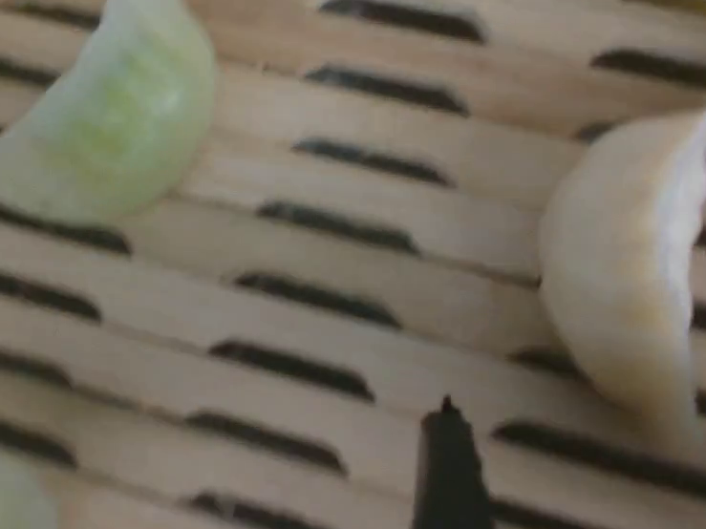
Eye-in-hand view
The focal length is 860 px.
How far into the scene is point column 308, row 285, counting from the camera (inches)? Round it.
6
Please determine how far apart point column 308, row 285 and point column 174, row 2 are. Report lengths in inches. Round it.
2
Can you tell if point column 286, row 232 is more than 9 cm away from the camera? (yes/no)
yes
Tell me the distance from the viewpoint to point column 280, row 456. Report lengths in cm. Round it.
15
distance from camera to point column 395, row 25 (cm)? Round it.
16
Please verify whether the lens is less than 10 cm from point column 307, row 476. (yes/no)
no
